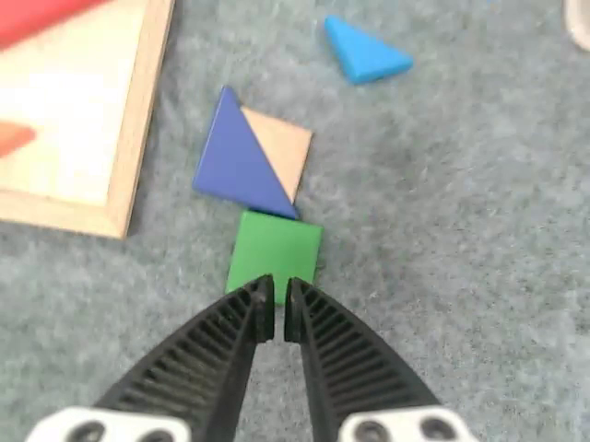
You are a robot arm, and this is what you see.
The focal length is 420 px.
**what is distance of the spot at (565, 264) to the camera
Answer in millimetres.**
Around 221 mm

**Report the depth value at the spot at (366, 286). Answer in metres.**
Around 0.195 m

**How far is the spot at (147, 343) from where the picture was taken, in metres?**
Around 0.168 m

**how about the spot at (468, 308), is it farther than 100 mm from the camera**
Yes

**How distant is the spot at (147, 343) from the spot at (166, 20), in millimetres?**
Around 133 mm

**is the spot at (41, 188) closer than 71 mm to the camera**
No

